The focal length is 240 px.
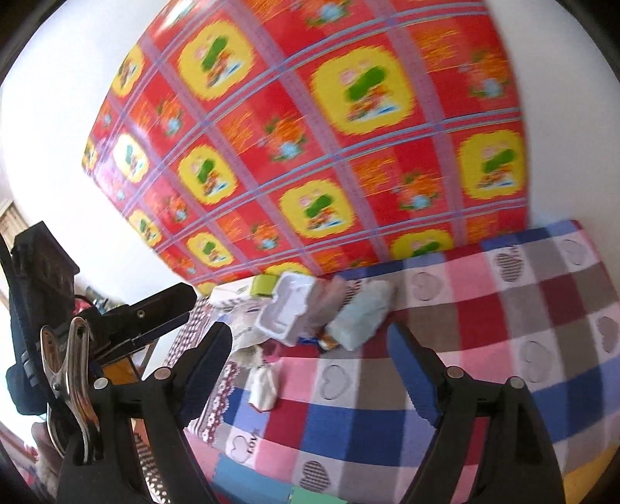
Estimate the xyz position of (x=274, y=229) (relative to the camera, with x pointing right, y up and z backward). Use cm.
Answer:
(-6.8, 6.0, -44.6)

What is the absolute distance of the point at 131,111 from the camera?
282 mm

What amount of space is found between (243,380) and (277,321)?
0.507 feet

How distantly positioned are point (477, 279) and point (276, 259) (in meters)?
0.39

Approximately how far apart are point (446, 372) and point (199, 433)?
0.51m

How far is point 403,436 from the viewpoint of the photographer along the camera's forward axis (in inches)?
8.66

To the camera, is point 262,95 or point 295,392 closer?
point 262,95

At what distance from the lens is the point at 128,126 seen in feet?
1.01

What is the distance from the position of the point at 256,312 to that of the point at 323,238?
190 millimetres

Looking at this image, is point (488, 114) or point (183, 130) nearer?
point (488, 114)

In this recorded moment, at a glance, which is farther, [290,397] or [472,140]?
[290,397]

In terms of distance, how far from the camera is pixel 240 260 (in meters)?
0.54

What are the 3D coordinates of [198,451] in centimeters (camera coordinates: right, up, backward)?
(-22.8, -38.4, -32.8)

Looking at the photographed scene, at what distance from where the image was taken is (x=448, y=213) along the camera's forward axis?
329 millimetres

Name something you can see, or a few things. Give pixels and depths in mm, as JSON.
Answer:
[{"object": "small white crumpled wrapper", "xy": [264, 386], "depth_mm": 353}]

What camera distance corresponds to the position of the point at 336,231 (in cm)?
41.8

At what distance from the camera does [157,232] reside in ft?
1.72

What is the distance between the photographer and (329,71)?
22.1 centimetres
